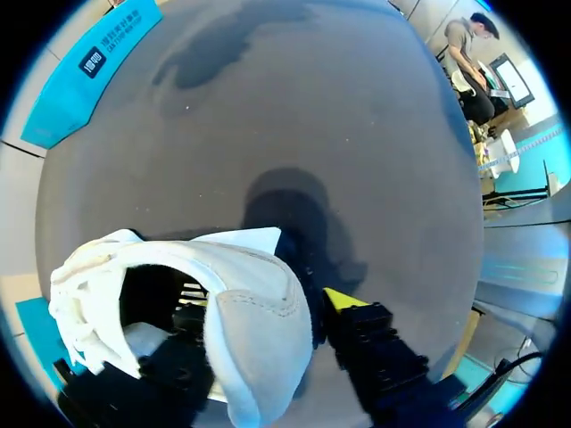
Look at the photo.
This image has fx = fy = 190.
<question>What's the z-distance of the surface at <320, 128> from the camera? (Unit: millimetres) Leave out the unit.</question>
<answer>158</answer>
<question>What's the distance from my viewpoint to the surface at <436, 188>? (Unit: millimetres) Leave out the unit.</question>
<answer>158</answer>
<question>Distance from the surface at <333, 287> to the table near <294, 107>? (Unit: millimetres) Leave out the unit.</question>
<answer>169</answer>
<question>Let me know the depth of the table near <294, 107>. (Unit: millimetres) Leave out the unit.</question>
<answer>159</answer>
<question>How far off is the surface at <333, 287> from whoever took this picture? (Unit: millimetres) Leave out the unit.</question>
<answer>149</answer>
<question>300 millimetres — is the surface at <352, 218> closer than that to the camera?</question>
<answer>Yep.</answer>
